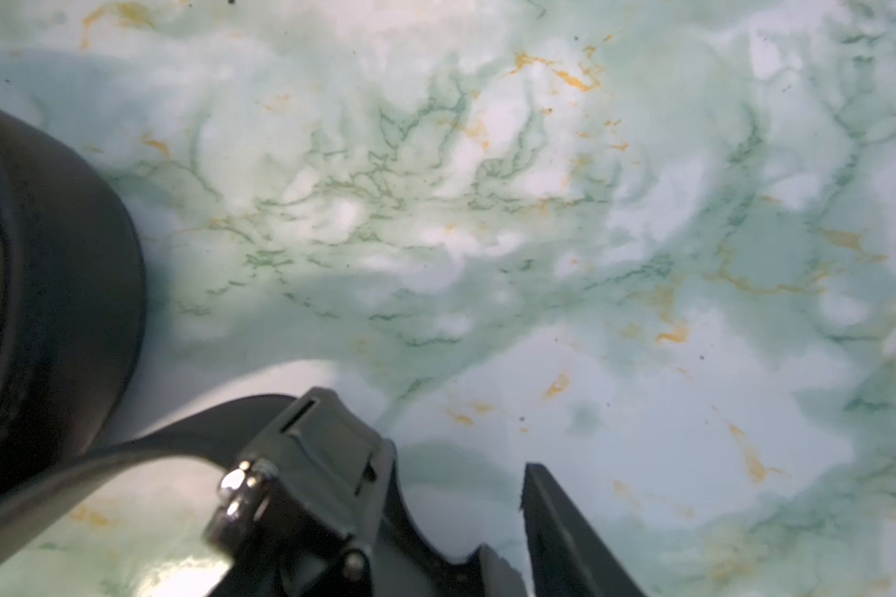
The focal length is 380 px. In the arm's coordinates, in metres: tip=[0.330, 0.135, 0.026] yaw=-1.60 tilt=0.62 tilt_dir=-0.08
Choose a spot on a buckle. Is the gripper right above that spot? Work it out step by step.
Buckle: at (313, 457)
Where the gripper would land: (413, 467)
Offset right in the image: about -0.019 m
Offset up in the image: about 0.014 m
Image right, in the arm's axes = (cos(yaw), sin(yaw)) = (cos(-1.60), sin(-1.60)) = (-0.029, -1.000)
Image up, in the arm's axes = (-sin(yaw), cos(yaw)) = (1.000, -0.029)
Move = offset right * image right + offset up * image up = -0.019 * (-0.029, -1.000) + 0.014 * (1.000, -0.029) = (0.015, 0.019) m
Goal = tip + move = (0.330, 0.135) + (0.015, 0.019) = (0.345, 0.154) m
Length of the move = sqrt(0.015^2 + 0.019^2) = 0.024 m
Lined up (within 0.02 m)? 0.024 >= 0.02, so no
